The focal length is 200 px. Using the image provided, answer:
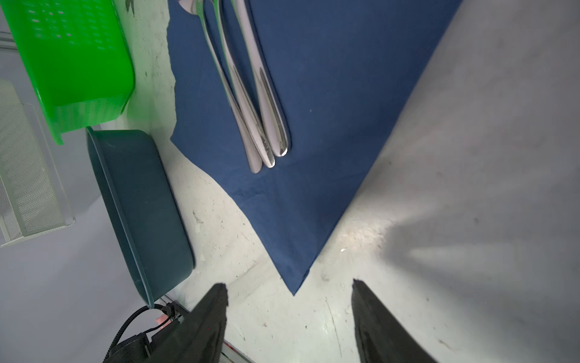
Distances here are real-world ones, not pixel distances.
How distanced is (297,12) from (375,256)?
120 mm

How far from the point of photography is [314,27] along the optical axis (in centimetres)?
9.4

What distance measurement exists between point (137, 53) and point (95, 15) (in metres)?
0.056

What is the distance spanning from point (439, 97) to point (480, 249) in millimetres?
55

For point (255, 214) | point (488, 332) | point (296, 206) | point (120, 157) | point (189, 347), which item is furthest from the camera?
point (120, 157)

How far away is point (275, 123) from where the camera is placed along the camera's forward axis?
122 millimetres

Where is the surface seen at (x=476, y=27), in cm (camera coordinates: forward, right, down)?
(6.3, 5.9, -4.3)

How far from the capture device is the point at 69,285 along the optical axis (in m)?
0.551

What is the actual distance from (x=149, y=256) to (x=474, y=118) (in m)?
0.324

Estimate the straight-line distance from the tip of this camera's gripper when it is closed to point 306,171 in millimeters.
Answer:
59

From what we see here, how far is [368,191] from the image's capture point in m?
0.099

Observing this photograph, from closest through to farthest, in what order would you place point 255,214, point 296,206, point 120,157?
1. point 296,206
2. point 255,214
3. point 120,157

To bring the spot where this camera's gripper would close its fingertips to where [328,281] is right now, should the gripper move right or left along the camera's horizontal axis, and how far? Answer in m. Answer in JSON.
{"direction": "right", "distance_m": 0.028}

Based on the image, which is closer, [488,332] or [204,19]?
[488,332]

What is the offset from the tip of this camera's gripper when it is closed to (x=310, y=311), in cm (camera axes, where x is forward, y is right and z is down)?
(5.7, 1.9, 4.4)

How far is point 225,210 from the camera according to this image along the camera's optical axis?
204 millimetres

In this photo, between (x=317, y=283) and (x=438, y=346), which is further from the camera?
(x=317, y=283)

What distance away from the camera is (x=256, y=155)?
145mm

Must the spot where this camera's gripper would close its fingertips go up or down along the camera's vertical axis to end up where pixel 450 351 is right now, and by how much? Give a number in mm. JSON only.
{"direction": "down", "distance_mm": 24}

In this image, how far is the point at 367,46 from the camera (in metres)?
0.080

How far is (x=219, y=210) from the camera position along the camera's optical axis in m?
0.212

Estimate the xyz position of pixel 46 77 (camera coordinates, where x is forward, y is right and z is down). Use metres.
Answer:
(0.210, -0.250, -0.096)

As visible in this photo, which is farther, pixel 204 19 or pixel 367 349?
pixel 204 19

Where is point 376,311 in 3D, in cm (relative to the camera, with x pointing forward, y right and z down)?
(7.2, 3.2, 4.5)

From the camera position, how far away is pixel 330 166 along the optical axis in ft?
0.345

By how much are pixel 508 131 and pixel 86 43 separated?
374 mm

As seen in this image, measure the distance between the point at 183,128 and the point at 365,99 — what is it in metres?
0.191
